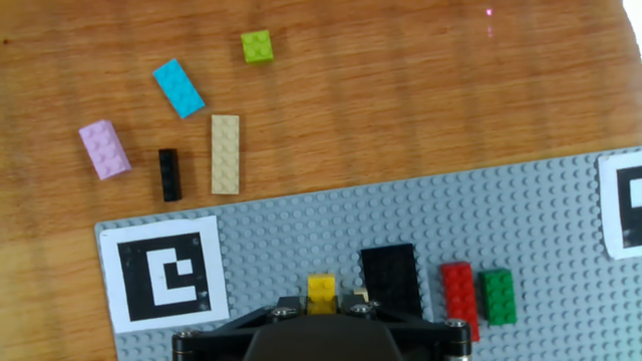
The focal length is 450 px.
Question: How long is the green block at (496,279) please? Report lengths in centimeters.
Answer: 3

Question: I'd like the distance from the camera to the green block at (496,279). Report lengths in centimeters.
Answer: 27

